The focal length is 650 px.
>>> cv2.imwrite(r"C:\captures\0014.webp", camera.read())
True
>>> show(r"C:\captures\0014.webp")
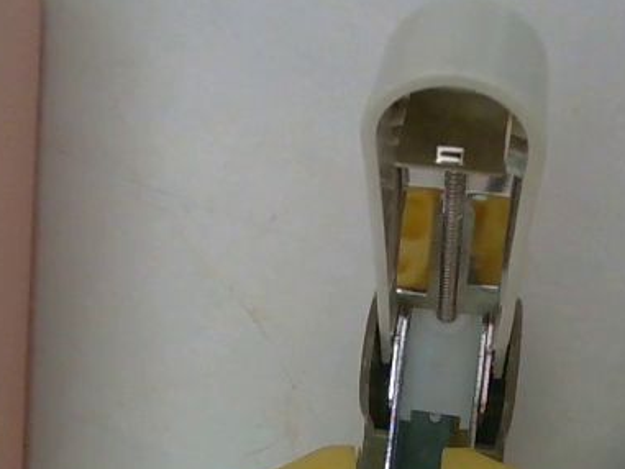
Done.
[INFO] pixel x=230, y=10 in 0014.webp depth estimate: 6.3 in.
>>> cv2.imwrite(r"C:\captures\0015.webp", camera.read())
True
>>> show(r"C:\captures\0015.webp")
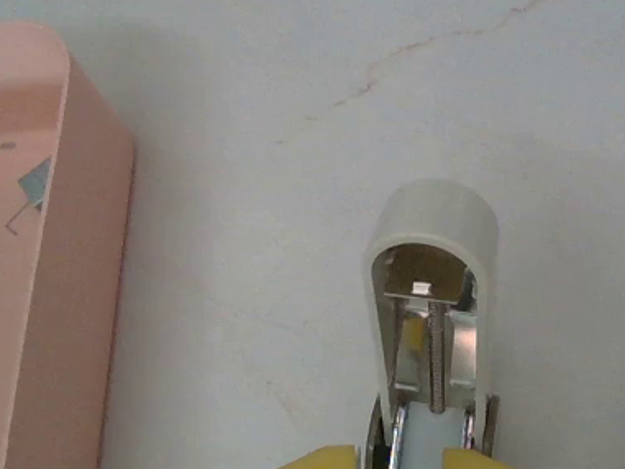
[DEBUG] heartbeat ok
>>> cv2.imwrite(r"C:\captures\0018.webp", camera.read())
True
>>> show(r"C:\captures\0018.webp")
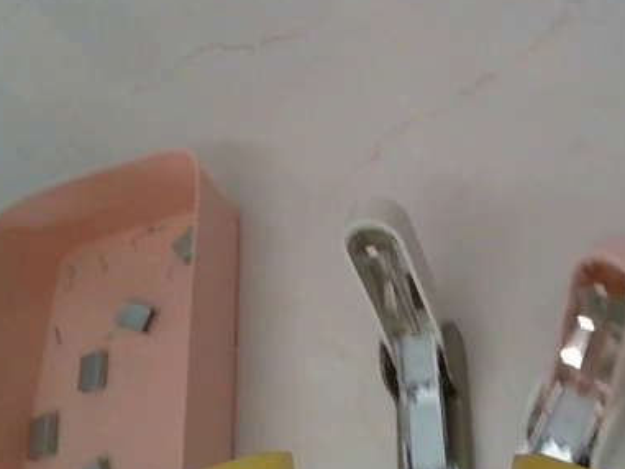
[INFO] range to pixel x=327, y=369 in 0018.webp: 10.8 in.
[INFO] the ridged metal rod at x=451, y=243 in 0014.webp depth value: 3.6 in.
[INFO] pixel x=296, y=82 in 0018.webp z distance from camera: 14.2 in.
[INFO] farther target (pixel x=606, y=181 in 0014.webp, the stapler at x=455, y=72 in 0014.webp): Pixel x=606, y=181 in 0014.webp.
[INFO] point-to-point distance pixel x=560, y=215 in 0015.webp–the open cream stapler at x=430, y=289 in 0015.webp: 3.1 in.
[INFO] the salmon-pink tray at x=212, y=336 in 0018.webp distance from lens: 10.9 in.
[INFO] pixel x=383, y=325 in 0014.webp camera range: 4.1 in.
